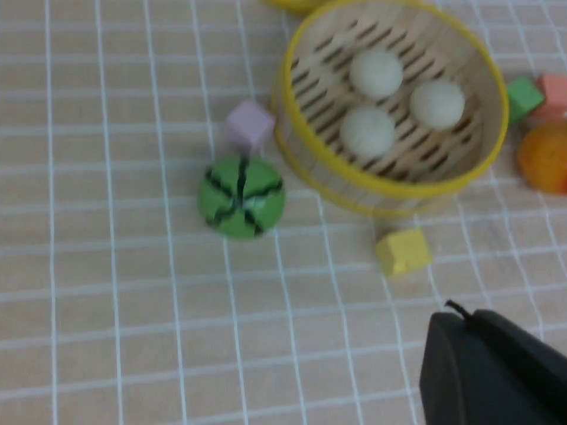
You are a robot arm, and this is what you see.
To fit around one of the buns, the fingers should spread 0.051 m.
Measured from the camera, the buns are 0.533 m away.
